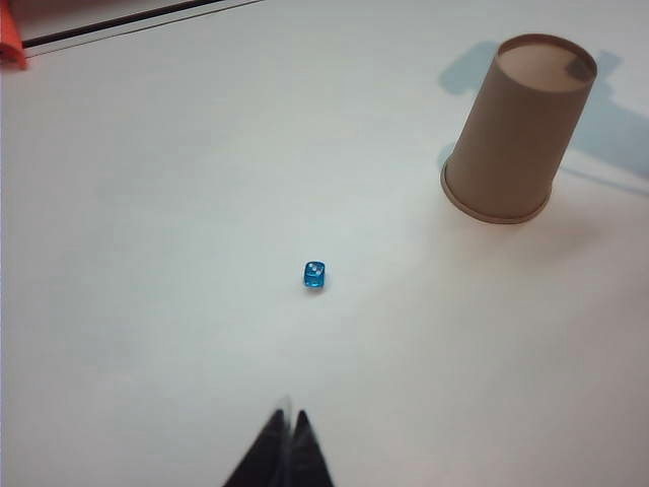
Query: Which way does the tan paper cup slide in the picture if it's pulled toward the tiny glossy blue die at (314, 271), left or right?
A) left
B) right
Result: A)
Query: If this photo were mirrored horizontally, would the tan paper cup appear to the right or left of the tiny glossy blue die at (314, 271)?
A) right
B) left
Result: B)
